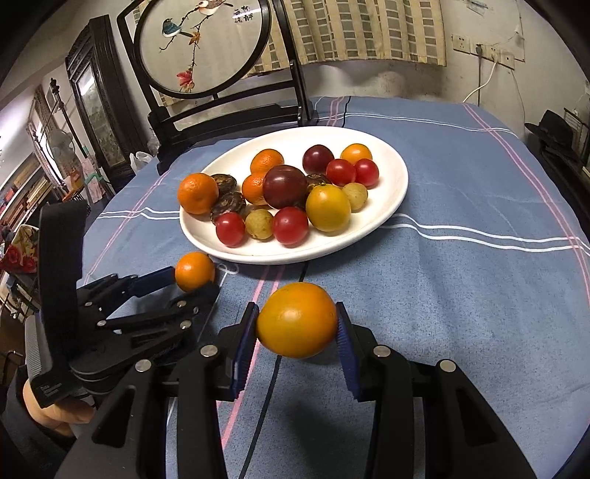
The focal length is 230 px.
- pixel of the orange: (194, 271)
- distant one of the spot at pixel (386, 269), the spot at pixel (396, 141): The spot at pixel (396, 141).
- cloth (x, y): (461, 295)
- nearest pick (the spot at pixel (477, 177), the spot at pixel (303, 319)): The spot at pixel (303, 319).
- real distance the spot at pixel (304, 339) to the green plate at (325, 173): Can't see any green plate.
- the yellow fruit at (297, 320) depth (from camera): 3.7 inches.
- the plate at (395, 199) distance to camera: 7.0 inches.
